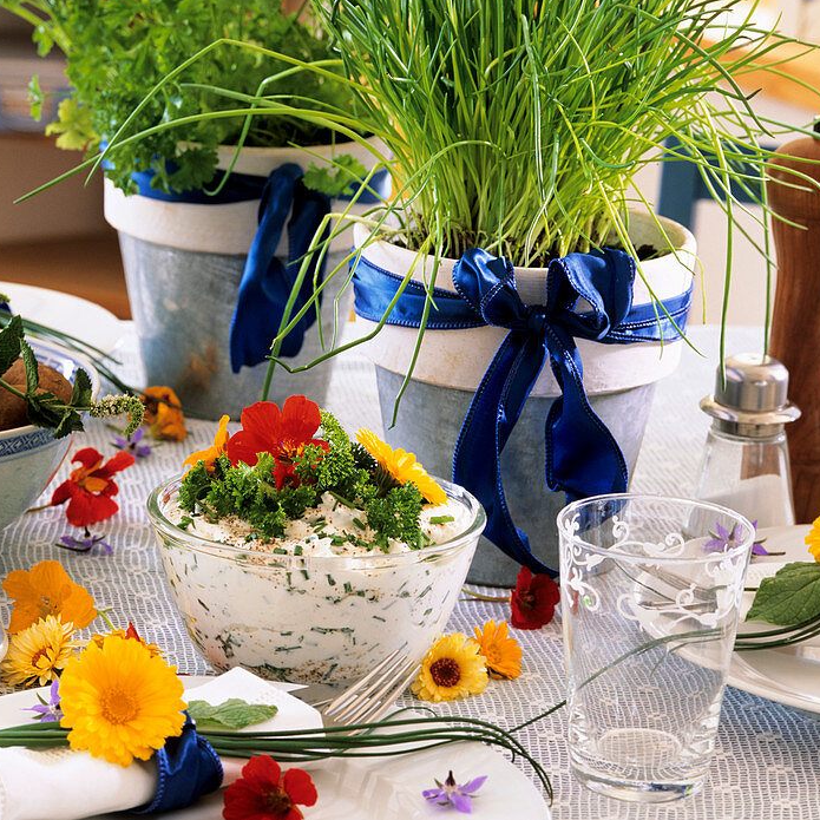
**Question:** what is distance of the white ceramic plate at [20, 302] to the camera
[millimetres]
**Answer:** about 1433 mm

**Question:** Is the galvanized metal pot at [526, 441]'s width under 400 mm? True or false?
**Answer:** true

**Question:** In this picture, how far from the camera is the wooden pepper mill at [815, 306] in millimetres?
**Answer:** about 1176 mm

